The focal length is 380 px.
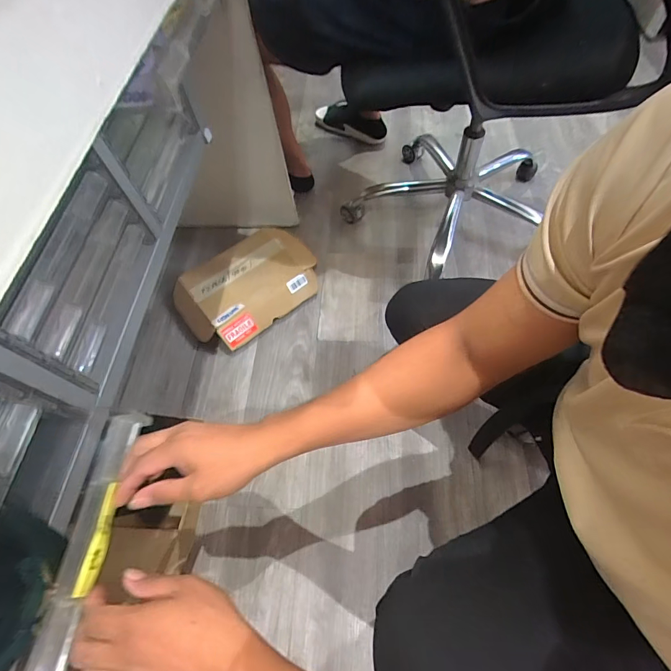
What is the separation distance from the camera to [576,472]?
1.061 feet

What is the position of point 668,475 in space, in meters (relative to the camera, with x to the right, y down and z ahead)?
(0.193, 0.081, 0.215)

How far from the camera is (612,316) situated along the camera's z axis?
0.783ft

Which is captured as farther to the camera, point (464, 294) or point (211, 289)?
point (211, 289)

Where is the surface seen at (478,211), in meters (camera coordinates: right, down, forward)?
(0.425, -0.368, 1.090)

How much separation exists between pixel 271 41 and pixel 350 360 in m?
0.651

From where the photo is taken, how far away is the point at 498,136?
3.680 feet

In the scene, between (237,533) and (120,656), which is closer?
(120,656)

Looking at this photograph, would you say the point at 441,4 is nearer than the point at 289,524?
Yes

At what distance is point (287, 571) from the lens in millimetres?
728

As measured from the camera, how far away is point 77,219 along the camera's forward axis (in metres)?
0.445

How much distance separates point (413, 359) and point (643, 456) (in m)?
0.211

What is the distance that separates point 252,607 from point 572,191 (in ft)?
2.639

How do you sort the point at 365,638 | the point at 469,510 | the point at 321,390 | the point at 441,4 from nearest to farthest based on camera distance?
the point at 441,4, the point at 365,638, the point at 469,510, the point at 321,390

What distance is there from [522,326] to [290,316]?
707mm

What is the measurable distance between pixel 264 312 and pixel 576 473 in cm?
73.6

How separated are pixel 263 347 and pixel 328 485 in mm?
358

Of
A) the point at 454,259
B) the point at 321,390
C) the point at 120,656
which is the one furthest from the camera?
the point at 454,259

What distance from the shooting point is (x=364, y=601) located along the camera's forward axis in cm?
69.8

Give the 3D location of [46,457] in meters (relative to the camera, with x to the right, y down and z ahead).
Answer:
(-0.324, 0.136, 0.438)

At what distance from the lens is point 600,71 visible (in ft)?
1.745

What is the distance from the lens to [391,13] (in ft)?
1.737

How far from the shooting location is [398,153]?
129.2 cm
